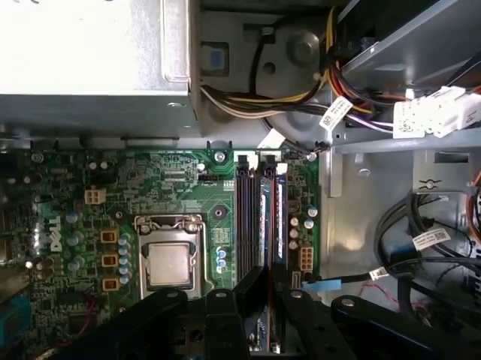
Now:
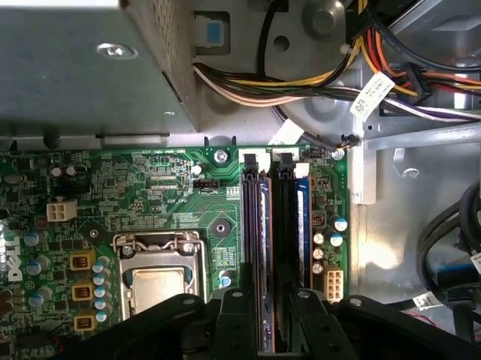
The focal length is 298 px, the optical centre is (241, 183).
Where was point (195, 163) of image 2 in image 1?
[200, 162]
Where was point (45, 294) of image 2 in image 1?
[79, 261]
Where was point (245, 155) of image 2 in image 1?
[238, 156]
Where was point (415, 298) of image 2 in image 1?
[371, 272]
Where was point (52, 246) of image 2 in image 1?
[86, 224]
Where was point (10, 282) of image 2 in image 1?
[52, 252]
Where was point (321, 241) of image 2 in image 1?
[296, 224]
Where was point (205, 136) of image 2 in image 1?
[207, 140]
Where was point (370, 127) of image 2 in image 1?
[337, 136]
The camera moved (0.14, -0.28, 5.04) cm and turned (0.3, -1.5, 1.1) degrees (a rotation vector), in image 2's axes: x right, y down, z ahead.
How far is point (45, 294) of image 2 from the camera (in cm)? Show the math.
Same point in image 1: (79, 261)
Lens distortion: small
Without the rotation = (79, 261) rotated by (-0.3, 1.5, -1.1) degrees = (90, 265)
Parallax in x = 90 - 45 = 45 px
Pixels from centre = 90 - 241 = -151 px
Depth = (focal length * move right - pixels from centre * move ahead) / parallax = (298 * 0.14 - (-151) * 5.04) / 45 = (41.72 - (-761.04)) / 45 = 802.76 / 45 = 17.8 cm
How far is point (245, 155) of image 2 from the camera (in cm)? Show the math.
Same point in image 1: (238, 156)
Lens distortion: small
Without the rotation = (238, 156) rotated by (-0.3, 1.5, -1.1) degrees = (245, 158)
Parallax in y = 158 - 155 = 3 px, too small to triangulate
Depth: about 16.7 cm
